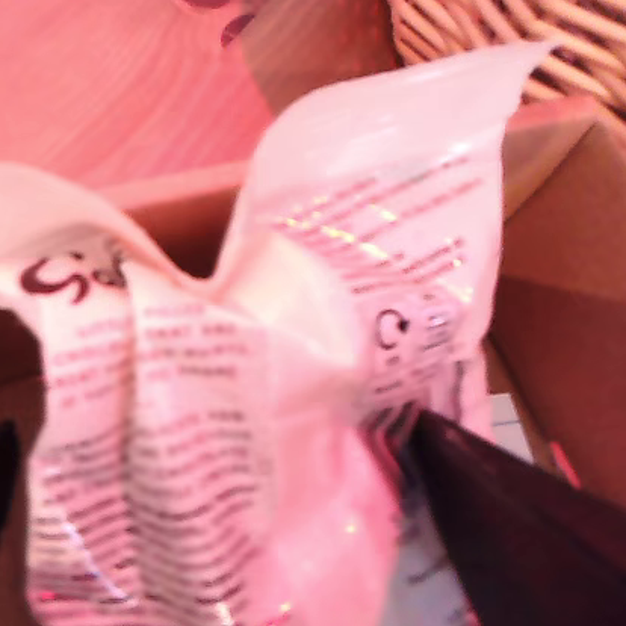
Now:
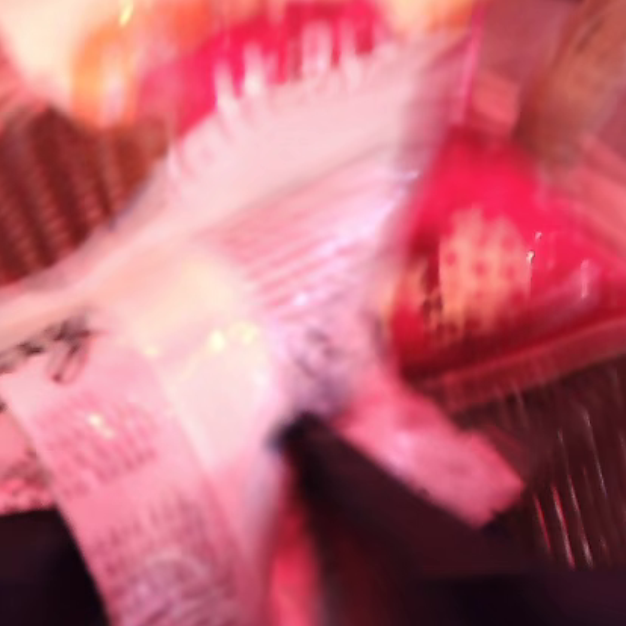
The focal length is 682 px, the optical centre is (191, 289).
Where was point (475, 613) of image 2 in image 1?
on the gripper
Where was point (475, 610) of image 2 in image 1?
on the gripper
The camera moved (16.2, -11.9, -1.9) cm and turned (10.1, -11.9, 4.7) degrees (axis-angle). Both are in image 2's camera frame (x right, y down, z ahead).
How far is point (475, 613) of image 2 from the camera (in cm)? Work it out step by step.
Match in image 1: it moves with the camera, so can't triangulate
Depth by eye ≈ 6.6 cm
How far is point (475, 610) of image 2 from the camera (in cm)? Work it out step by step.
Match in image 1: it moves with the camera, so can't triangulate
Depth by eye ≈ 6.6 cm
